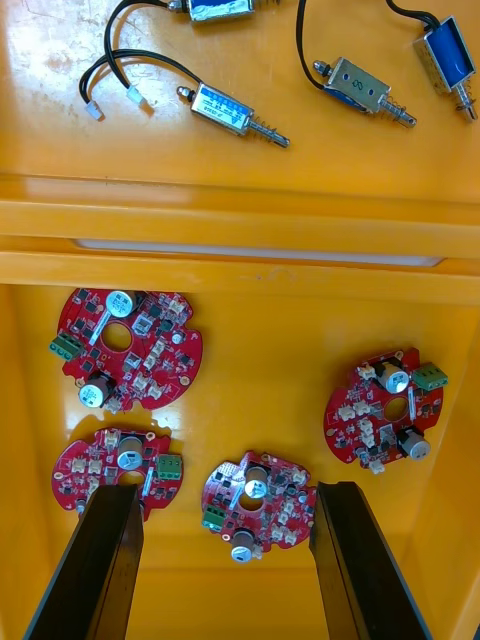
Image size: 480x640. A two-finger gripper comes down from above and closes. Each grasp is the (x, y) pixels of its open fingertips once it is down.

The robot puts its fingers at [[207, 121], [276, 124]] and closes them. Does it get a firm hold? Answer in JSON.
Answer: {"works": false, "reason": "too_narrow"}

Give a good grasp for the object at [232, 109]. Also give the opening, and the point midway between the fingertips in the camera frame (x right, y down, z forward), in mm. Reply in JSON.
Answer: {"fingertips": [[227, 155], [257, 88]], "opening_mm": 36, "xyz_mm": [6, -99, 206]}

